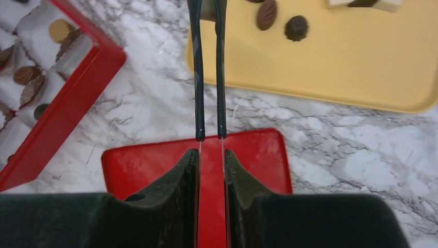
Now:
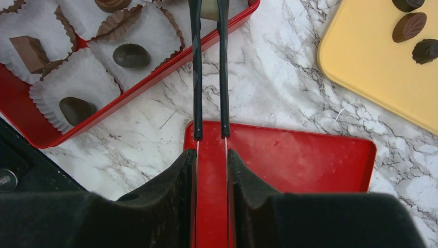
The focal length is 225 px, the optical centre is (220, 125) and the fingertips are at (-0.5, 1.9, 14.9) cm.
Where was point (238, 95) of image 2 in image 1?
[139, 120]
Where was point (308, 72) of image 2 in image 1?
[190, 82]
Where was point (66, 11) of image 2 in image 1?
[2, 95]
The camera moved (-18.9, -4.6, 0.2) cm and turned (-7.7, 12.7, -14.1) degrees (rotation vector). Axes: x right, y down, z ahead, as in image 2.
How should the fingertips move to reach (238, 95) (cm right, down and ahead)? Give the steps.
Match in image 1: (139, 120)
Lens distortion: small
With the camera's turn undone = (139, 120) rotated by (7.7, -12.7, 14.1) degrees = (83, 58)
Disparity in x = 83 - 238 = -155 px
Pixels from centre = 83 - 220 = -137 px
Depth = (focal length × move right - pixels from centre × move ahead) / disparity = (225 × (-18.9) - (-137) × 0.2) / (-155) = (-4252.5 - (-27.4)) / (-155) = -4225.1 / (-155) = 27.3 cm
Right of the camera = (x - centre x) × depth / focal length = (238 - 220) × 27.3 / 225 = 2.2 cm
Down from the camera = (y - centre y) × depth / focal length = (95 - 125) × 27.3 / 225 = -3.6 cm
From the fingertips = (right, down, depth) - fingertips = (2.2, -3.6, 27.3) - (-0.5, 1.9, 14.9) = (2.7, -5.5, 12.4) cm
Between the fingers? no
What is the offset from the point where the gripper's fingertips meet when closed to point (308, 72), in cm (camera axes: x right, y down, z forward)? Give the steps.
Match in image 1: (190, 82)
Lens distortion: small
With the camera's turn undone = (190, 82) rotated by (7.7, -12.7, 14.1) degrees = (152, 34)
Disparity in x = 152 - 308 = -156 px
Pixels from centre = 152 - 220 = -68 px
Depth = (focal length × move right - pixels from centre × move ahead) / disparity = (225 × (-18.9) - (-68) × 0.2) / (-156) = (-4252.5 - (-13.6)) / (-156) = -4238.9 / (-156) = 27.2 cm
Right of the camera = (x - centre x) × depth / focal length = (308 - 220) × 27.2 / 225 = 10.6 cm
Down from the camera = (y - centre y) × depth / focal length = (72 - 125) × 27.2 / 225 = -6.4 cm
From the fingertips = (right, down, depth) - fingertips = (10.6, -6.4, 27.2) - (-0.5, 1.9, 14.9) = (11.1, -8.3, 12.3) cm
Between the fingers? no
